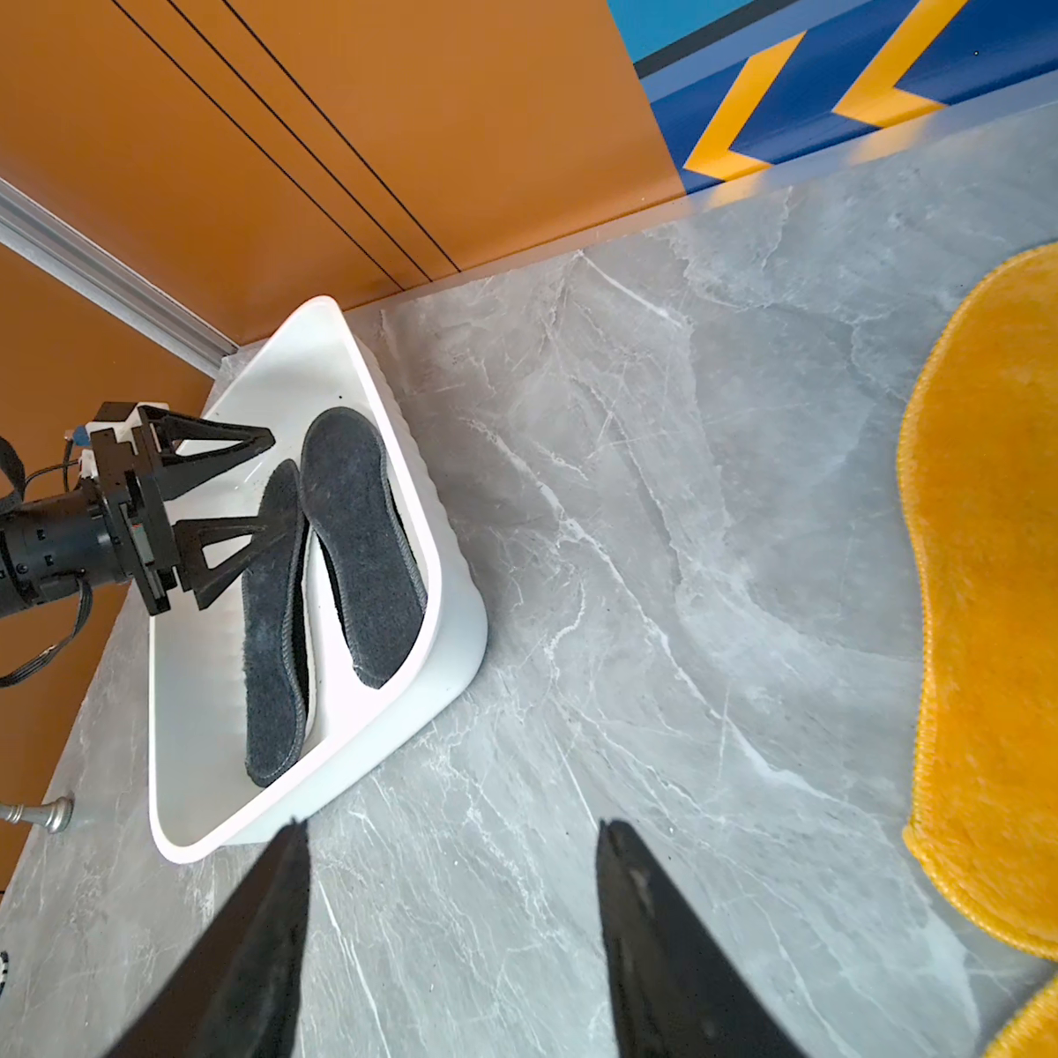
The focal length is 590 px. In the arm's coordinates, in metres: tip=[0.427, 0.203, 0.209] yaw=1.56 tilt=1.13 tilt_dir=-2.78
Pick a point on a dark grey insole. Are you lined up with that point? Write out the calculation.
Dark grey insole: pixel (344, 465)
Spot straight below the gripper: (763, 883)
Offset right in the picture: about -0.237 m
Offset up in the picture: about 0.267 m
Picture right, in the arm's axes = (cos(yaw), sin(yaw)) = (cos(1.56), sin(1.56)) = (0.011, 1.000)
Picture up, in the arm's axes = (-sin(yaw), cos(yaw)) = (-1.000, 0.011)
Move = offset right * picture right + offset up * picture up = -0.237 * (0.011, 1.000) + 0.267 * (-1.000, 0.011) = (-0.270, -0.234) m
New position = tip + move = (0.427, 0.203) + (-0.270, -0.234) = (0.157, -0.031) m
Length of the move = sqrt((-0.270)^2 + (-0.234)^2) = 0.357 m
Lined up (within 0.02 m)? 0.357 >= 0.02, so no
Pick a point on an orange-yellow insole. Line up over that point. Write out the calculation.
Orange-yellow insole: pixel (1049, 413)
Spot straight below the gripper: (763, 883)
Offset right in the picture: about 0.139 m
Offset up in the picture: about 0.146 m
Picture right, in the arm's axes = (cos(yaw), sin(yaw)) = (cos(1.56), sin(1.56)) = (0.011, 1.000)
Picture up, in the arm's axes = (-sin(yaw), cos(yaw)) = (-1.000, 0.011)
Move = offset right * picture right + offset up * picture up = 0.139 * (0.011, 1.000) + 0.146 * (-1.000, 0.011) = (-0.144, 0.141) m
New position = tip + move = (0.427, 0.203) + (-0.144, 0.141) = (0.283, 0.344) m
Length of the move = sqrt((-0.144)^2 + 0.141^2) = 0.202 m
Lined up before the move (within 0.02 m)? 0.202 >= 0.02, so no
